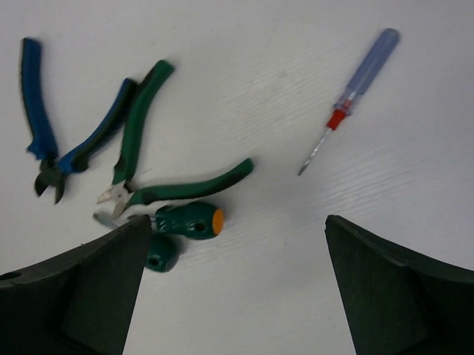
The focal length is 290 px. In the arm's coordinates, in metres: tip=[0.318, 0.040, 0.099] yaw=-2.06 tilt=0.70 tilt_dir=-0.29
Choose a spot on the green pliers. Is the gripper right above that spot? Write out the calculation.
Green pliers: at (122, 192)
Where the gripper would land: (259, 185)
Gap right in the image ~ -0.126 m
Gap up in the image ~ -0.007 m
Image right, in the arm's axes = (cos(yaw), sin(yaw)) = (cos(-2.06), sin(-2.06)) = (-0.470, -0.883)
Image up, in the arm's axes = (-sin(yaw), cos(yaw)) = (0.883, -0.470)
Move = gap right * image right + gap up * image up = -0.126 * (-0.470, -0.883) + (-0.007) * (0.883, -0.470) = (0.053, 0.115) m
New position = tip + move = (0.318, 0.040) + (0.053, 0.115) = (0.371, 0.155) m
Distance to move = sqrt(0.053**2 + 0.115**2) = 0.127 m
Lined up (within 0.02 m)? 0.127 >= 0.02, so no
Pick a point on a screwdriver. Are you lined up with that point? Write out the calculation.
Screwdriver: at (384, 46)
Where the gripper would land: (259, 185)
Gap right in the image ~ 0.095 m
Gap up in the image ~ 0.111 m
Image right, in the arm's axes = (cos(yaw), sin(yaw)) = (cos(-2.06), sin(-2.06)) = (-0.470, -0.883)
Image up, in the arm's axes = (-sin(yaw), cos(yaw)) = (0.883, -0.470)
Move = gap right * image right + gap up * image up = 0.095 * (-0.470, -0.883) + 0.111 * (0.883, -0.470) = (0.053, -0.136) m
New position = tip + move = (0.318, 0.040) + (0.053, -0.136) = (0.371, -0.096) m
Distance to move = sqrt(0.053**2 + (-0.136)**2) = 0.146 m
Lined up (within 0.02 m)? 0.146 >= 0.02, so no
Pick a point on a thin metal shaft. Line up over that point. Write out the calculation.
Thin metal shaft: at (328, 131)
Where the gripper would land: (259, 185)
Gap right in the image ~ 0.057 m
Gap up in the image ~ 0.046 m
Image right, in the arm's axes = (cos(yaw), sin(yaw)) = (cos(-2.06), sin(-2.06)) = (-0.470, -0.883)
Image up, in the arm's axes = (-sin(yaw), cos(yaw)) = (0.883, -0.470)
Move = gap right * image right + gap up * image up = 0.057 * (-0.470, -0.883) + 0.046 * (0.883, -0.470) = (0.014, -0.072) m
New position = tip + move = (0.318, 0.040) + (0.014, -0.072) = (0.332, -0.032) m
Distance to move = sqrt(0.014**2 + (-0.072)**2) = 0.073 m
Already lined up (within 0.02 m)? 0.073 >= 0.02, so no
